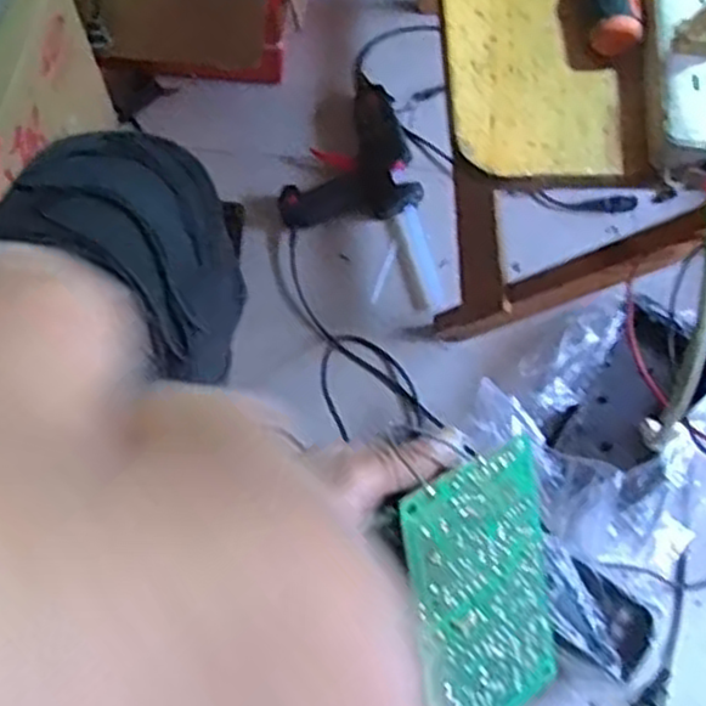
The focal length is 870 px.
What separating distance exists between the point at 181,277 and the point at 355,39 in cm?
69.8

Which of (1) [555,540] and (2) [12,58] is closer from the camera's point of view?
(2) [12,58]

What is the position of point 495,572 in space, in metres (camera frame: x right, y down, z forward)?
(0.072, 0.109, 0.459)

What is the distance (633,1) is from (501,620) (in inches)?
12.45

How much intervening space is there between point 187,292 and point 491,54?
195 millimetres

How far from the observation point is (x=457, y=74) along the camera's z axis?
0.409 m

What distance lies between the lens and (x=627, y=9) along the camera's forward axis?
0.395 meters

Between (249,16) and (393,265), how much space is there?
1.004 feet

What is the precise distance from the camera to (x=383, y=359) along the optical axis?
3.028 ft

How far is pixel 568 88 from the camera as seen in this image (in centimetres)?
40.8

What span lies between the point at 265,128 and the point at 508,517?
0.707 metres

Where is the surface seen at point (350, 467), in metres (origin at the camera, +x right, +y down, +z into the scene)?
(-0.001, 0.053, 0.428)

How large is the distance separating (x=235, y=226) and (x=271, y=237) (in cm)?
4.1

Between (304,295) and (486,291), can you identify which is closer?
(486,291)

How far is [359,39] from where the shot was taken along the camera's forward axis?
104.7 centimetres

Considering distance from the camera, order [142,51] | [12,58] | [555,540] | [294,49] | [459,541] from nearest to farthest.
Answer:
[459,541]
[12,58]
[555,540]
[142,51]
[294,49]

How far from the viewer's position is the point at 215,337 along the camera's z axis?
0.476m

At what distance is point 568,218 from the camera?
1000 mm

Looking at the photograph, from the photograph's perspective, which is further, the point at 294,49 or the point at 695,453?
the point at 294,49

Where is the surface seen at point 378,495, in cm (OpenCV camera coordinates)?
(1.2, 6.6, 42.7)

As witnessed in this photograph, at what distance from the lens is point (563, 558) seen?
2.536 ft

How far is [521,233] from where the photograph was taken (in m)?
1.026

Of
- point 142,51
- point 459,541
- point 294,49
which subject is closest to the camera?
point 459,541
